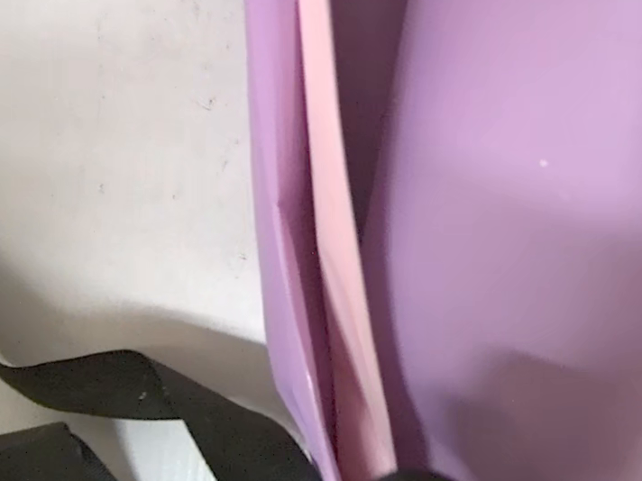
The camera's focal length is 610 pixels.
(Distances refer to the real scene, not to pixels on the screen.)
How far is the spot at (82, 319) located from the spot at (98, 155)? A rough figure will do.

They're about 59 millimetres apart.

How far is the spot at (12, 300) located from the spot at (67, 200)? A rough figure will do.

They're about 45 millimetres apart.

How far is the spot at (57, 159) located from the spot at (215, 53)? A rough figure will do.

They're about 77 millimetres apart.

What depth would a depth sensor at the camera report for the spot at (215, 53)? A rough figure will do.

It's roughly 221 millimetres from the lens.

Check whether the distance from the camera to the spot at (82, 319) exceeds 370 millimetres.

Nope

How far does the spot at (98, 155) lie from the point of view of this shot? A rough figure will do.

Close to 237 millimetres.

